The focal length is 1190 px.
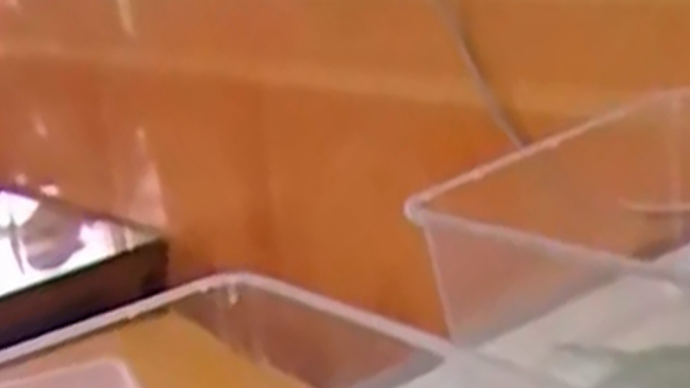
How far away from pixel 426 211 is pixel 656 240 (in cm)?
28.8

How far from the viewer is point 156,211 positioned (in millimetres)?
2927

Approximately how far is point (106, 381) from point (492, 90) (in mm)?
526

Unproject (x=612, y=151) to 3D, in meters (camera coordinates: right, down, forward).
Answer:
(0.188, -0.030, 0.837)

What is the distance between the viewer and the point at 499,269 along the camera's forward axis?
818mm

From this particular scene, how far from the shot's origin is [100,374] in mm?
1160

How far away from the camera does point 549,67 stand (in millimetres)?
1320

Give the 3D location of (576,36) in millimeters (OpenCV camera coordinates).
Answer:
(252, -171, 1301)

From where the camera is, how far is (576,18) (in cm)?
129.1

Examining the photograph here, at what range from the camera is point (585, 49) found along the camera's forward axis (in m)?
1.312

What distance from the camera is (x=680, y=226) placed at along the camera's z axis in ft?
3.040

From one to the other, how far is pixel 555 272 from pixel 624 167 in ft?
0.298

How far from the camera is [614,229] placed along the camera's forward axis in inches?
34.64

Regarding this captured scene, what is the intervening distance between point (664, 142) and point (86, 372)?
60.2 cm

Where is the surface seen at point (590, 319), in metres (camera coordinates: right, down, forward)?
(0.182, 0.093, 0.880)

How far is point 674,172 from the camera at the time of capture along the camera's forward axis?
2.928ft
